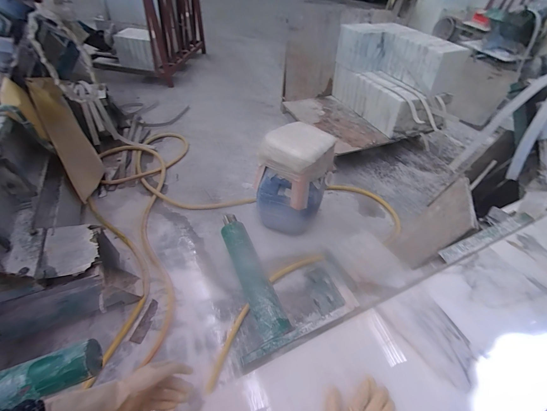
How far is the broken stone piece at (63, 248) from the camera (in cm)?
105.5
